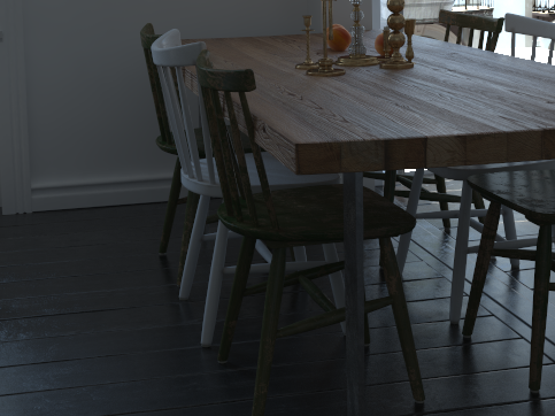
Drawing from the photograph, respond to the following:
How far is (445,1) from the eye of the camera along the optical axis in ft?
20.2

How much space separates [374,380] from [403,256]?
31.8 inches

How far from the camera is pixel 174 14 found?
4.21m

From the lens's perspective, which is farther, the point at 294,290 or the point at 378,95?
the point at 294,290

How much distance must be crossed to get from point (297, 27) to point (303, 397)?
7.12ft

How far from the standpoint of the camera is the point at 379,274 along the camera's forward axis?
3.43m

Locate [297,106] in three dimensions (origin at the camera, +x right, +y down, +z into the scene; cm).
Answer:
(5, -24, 236)

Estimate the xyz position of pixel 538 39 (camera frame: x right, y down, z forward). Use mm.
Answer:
(3529, -2279, 13780)

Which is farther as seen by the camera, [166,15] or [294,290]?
[166,15]

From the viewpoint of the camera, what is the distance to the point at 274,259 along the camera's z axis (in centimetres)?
240

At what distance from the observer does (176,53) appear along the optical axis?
268 centimetres

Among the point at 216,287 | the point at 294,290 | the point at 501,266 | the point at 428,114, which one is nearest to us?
the point at 428,114

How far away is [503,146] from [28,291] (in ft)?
5.98

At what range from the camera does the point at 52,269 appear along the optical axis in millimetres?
3516

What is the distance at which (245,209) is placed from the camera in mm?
2532

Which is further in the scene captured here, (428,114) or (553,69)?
(553,69)

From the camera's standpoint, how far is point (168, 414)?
8.14ft

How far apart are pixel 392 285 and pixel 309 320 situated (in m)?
0.21

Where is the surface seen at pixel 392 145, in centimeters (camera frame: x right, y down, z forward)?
(22, -12, 198)

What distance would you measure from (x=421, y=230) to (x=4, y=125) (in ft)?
5.66

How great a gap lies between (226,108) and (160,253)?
124 centimetres

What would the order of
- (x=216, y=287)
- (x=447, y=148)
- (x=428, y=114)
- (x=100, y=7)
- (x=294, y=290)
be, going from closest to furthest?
(x=447, y=148)
(x=428, y=114)
(x=216, y=287)
(x=294, y=290)
(x=100, y=7)

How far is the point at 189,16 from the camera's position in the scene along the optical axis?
13.9 feet
